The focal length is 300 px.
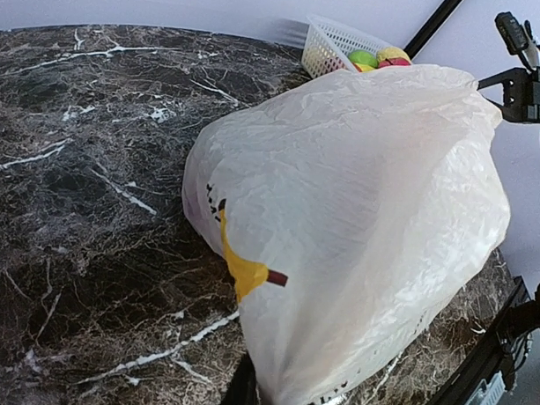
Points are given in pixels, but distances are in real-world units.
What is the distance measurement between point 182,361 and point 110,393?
0.170 m

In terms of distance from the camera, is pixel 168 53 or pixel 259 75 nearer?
pixel 168 53

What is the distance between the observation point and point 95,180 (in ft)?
0.883

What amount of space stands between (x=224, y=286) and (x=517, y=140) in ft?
2.569

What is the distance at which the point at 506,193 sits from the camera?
2.052 feet

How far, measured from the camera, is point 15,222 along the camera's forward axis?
0.209 meters

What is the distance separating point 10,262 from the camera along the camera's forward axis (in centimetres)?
19.0

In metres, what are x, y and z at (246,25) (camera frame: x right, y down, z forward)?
(-0.048, -0.374, 0.565)

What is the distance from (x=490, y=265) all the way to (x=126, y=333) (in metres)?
0.681

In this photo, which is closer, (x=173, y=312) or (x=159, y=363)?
(x=159, y=363)

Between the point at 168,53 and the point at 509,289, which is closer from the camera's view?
the point at 168,53

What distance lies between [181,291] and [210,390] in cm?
9.2

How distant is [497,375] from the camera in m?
0.368

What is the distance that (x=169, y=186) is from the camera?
1.001 ft

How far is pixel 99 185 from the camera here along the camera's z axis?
10.58 inches

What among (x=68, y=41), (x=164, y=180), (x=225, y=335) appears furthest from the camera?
(x=68, y=41)

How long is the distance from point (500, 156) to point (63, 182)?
901mm

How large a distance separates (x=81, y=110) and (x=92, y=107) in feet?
0.049

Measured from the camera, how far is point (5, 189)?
0.710 feet

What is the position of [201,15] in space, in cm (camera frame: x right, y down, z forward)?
(-13.1, -36.7, 50.3)

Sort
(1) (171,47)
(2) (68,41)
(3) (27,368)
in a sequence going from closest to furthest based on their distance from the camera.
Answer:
1. (3) (27,368)
2. (2) (68,41)
3. (1) (171,47)

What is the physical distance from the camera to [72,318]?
0.198 metres

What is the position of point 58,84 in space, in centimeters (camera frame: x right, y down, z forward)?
(-27.3, -15.5, 30.5)
